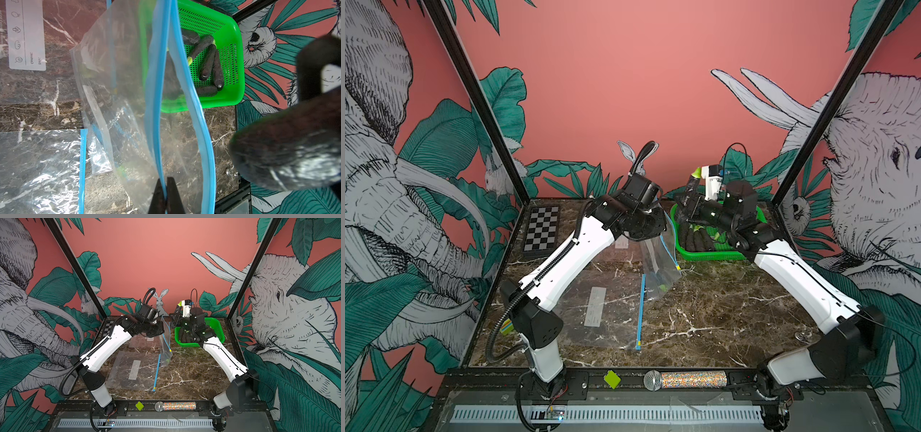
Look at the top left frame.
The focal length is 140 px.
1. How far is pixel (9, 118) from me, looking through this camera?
Approx. 24.8 cm.
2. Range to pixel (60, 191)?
Approx. 28.7 cm.
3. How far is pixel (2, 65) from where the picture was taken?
Approx. 24.4 cm.
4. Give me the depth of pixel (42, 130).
Approx. 27.3 cm.
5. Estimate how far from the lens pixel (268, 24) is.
Approx. 59.7 cm.
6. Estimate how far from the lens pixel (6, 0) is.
Approx. 24.8 cm.
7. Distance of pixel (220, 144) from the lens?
Approx. 56.6 cm.
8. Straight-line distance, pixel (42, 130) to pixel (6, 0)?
Approx. 23.7 cm.
